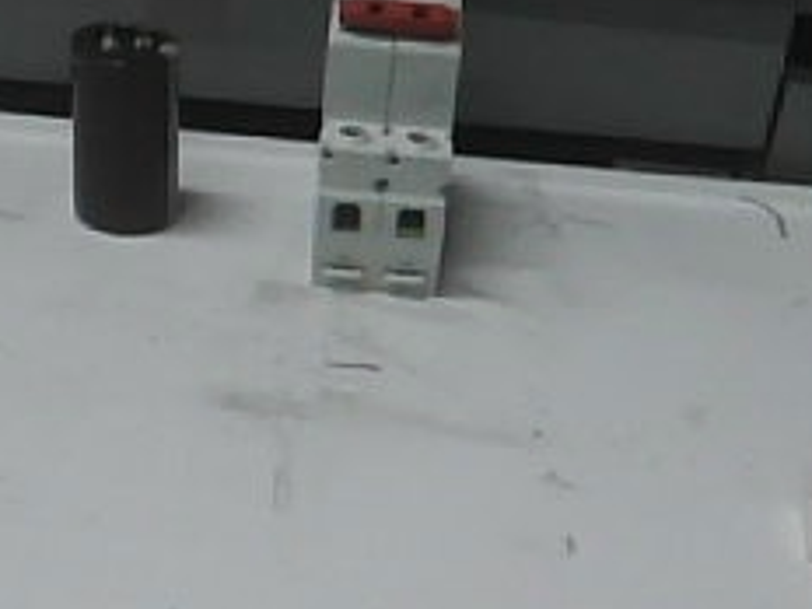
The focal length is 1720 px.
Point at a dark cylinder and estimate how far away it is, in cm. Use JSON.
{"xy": [124, 64], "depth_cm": 46.7}
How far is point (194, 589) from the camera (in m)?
0.374
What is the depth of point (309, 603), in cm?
37.3
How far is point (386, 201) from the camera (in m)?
0.465
